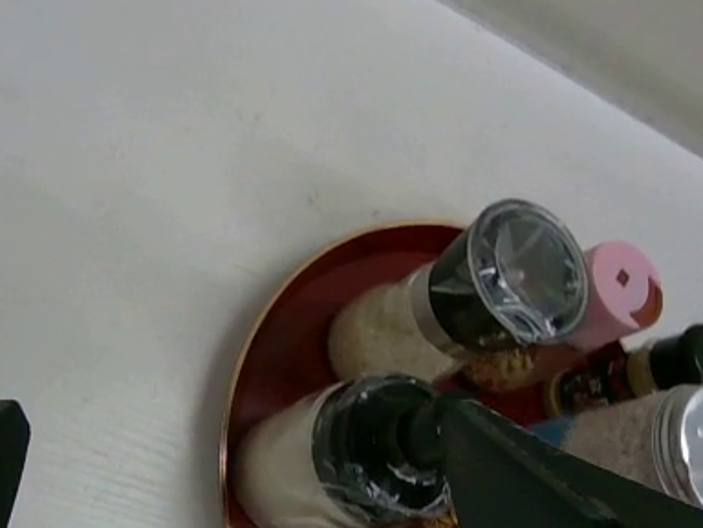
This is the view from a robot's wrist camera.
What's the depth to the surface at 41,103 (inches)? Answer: 14.6 in
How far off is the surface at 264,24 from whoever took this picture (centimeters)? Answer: 46.8 cm
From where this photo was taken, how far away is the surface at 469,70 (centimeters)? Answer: 54.8 cm
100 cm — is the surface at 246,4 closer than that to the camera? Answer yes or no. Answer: yes
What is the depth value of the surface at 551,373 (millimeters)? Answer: 451 mm
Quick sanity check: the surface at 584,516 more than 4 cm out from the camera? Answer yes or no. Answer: yes
